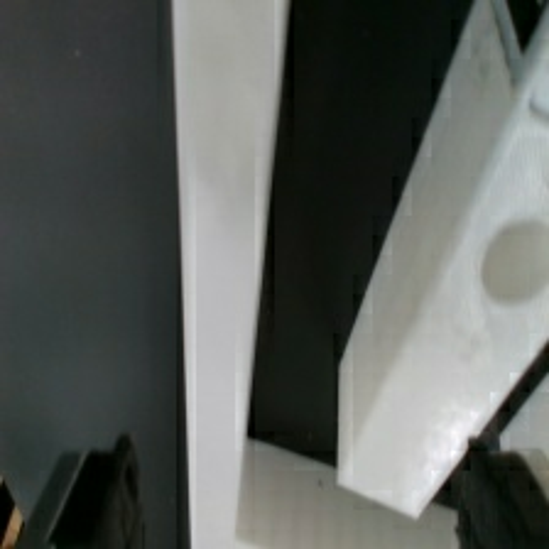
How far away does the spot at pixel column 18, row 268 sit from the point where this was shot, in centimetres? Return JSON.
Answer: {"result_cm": 16.4}
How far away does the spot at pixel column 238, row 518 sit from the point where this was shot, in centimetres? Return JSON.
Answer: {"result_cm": 18.1}
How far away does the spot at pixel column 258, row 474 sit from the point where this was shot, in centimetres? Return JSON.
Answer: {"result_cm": 18.7}
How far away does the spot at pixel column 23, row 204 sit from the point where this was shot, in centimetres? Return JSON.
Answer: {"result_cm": 14.7}
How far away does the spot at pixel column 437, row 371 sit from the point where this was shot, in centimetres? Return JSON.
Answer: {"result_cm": 10.5}
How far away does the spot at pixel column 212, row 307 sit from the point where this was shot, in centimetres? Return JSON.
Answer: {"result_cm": 10.7}
